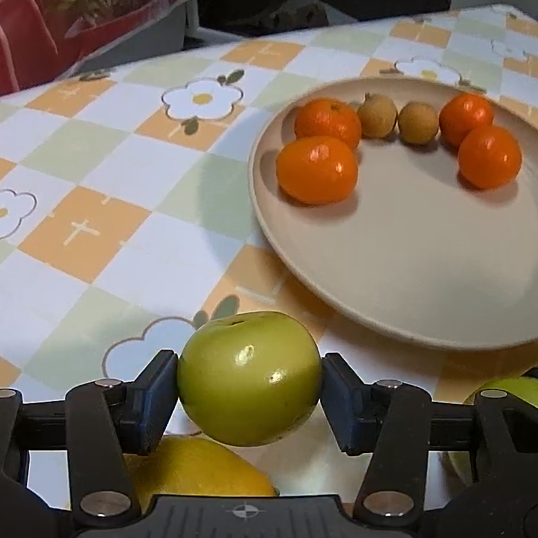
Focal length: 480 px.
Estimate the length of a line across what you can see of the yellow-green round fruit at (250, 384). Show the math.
True size ≈ 4.0 cm
Opposite edges: (240, 314), (259, 445)
Size in the image = sqrt((259 - 240)^2 + (445 - 314)^2) = 132 px
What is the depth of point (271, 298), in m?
0.22
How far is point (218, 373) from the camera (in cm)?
13.1
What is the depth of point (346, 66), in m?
0.35
